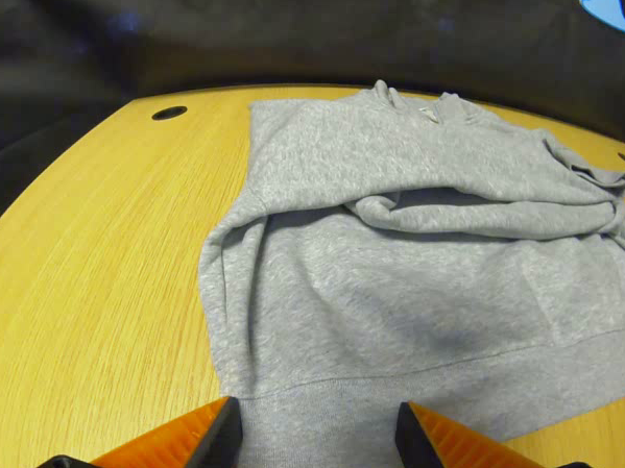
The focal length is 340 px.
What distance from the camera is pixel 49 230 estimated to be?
0.25m

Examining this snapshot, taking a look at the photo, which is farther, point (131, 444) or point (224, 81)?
point (224, 81)

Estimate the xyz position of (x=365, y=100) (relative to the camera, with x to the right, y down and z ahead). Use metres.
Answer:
(0.067, -0.202, 0.405)

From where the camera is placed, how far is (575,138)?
440 millimetres

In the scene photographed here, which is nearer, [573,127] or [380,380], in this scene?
[380,380]

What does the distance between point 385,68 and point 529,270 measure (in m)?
0.45

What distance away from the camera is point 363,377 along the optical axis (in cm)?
14.5

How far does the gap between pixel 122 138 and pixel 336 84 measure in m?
0.34

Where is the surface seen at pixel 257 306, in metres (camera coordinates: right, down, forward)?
(-0.030, 0.044, 0.175)

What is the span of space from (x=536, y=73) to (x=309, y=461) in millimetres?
692

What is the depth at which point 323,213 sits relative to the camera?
22.6 cm

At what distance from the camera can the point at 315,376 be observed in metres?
0.14

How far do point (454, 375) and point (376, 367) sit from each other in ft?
0.14

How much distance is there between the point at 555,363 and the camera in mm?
142

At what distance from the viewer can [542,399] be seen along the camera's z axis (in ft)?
0.42

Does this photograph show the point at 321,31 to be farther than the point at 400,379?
Yes

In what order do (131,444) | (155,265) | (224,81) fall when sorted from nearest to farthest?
(131,444) → (155,265) → (224,81)

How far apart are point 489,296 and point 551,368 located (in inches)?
2.51

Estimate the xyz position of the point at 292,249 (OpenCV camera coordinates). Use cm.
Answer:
(-1.2, 1.1, 20.3)

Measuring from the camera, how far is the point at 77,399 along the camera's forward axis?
133mm

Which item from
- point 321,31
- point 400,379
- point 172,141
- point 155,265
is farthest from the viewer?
point 321,31

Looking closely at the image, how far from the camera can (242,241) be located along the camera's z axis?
201 millimetres
